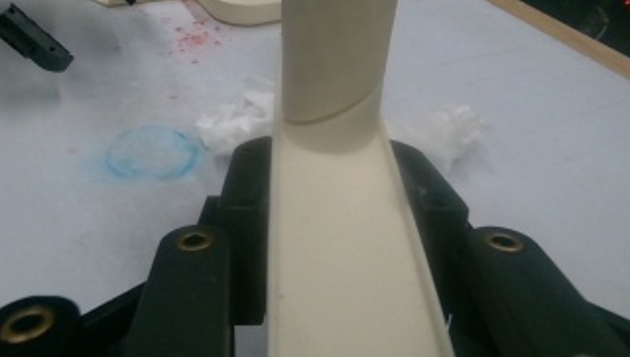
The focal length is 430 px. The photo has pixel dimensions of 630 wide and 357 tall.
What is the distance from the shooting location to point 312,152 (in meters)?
0.099

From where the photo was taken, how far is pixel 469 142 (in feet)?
0.901

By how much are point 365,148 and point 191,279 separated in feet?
0.175

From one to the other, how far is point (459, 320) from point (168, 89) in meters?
0.244

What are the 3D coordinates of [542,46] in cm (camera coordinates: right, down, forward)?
(20.9, -12.2, 40.2)

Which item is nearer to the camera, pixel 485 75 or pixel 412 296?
pixel 412 296

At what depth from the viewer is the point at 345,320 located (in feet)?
0.228

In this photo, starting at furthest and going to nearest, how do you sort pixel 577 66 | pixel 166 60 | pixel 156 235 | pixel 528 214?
pixel 577 66 > pixel 166 60 > pixel 528 214 > pixel 156 235

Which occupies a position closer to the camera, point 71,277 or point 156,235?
point 71,277

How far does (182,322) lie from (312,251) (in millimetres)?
31

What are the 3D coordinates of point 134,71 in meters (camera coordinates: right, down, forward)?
(-0.122, -0.072, 0.280)

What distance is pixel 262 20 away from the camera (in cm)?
34.7

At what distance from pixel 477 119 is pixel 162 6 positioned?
26.8 centimetres

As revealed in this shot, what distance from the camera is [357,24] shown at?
8.6cm

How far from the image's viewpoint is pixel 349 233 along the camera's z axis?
82 millimetres

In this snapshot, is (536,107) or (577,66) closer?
(536,107)

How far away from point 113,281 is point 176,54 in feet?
0.608

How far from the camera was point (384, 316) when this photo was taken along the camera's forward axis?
7.0 centimetres

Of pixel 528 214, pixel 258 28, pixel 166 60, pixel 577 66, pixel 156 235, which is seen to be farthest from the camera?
pixel 577 66

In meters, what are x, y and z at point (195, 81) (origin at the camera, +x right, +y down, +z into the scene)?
(-0.080, -0.065, 0.282)

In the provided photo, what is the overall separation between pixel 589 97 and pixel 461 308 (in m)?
0.340

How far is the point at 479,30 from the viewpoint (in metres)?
0.406

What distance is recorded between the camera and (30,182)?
203 millimetres
